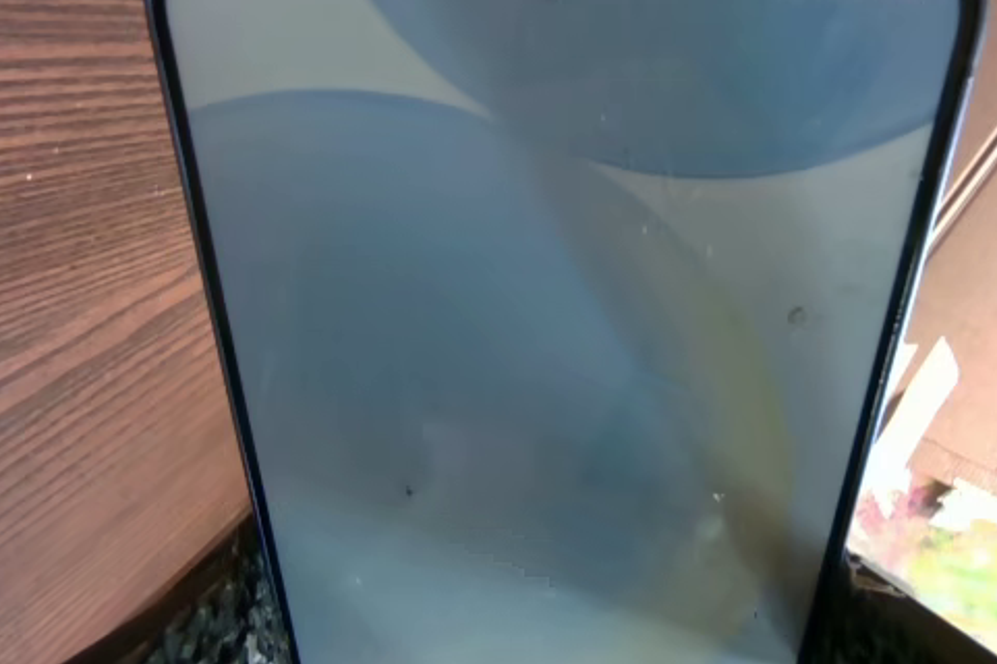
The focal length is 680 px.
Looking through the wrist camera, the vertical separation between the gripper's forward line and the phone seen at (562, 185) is 5.7 cm up.
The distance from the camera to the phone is 6.5 cm.
